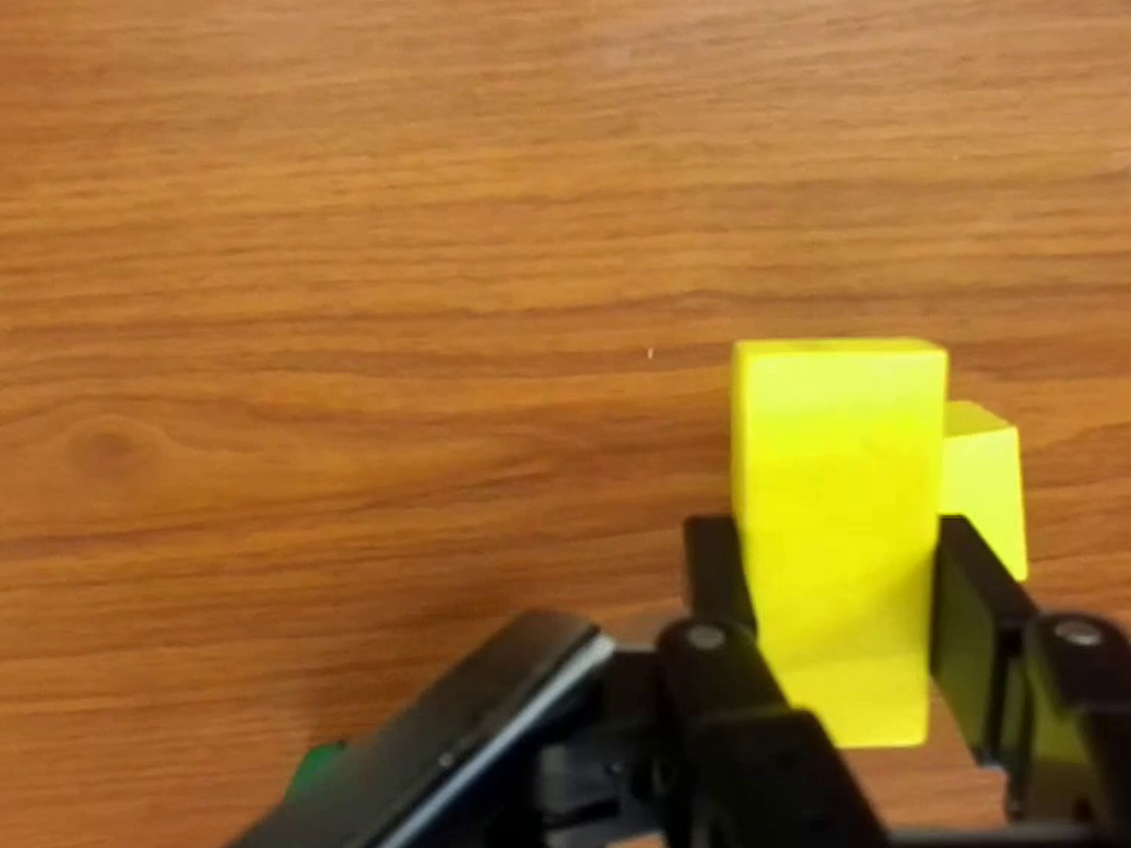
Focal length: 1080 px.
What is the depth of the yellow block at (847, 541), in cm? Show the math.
Actual span ≈ 2.9 cm
Endpoints: (741, 539), (934, 544)
Apparent span = √((934 − 741)² + (544 − 539)²) = 193 px
Depth = focal length × actual span / apparent span = 1080 × 2.9 / 193 = 16.2 cm
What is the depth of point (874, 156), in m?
0.279
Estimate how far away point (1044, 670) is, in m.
0.122
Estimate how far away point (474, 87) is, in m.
0.271
